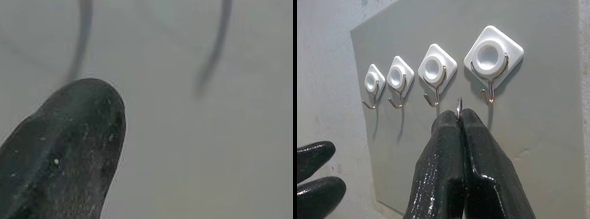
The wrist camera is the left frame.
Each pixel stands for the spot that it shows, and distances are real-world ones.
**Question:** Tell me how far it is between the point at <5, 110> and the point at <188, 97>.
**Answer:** Around 2.9 inches

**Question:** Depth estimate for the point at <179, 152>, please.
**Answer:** Around 8.2 inches

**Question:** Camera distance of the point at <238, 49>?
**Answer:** Around 7.9 inches

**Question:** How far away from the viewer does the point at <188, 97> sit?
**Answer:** Around 8.0 inches

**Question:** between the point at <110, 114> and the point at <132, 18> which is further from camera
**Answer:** The point at <132, 18>

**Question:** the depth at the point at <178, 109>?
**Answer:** Around 8.0 inches

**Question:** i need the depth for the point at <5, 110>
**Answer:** Around 7.5 inches

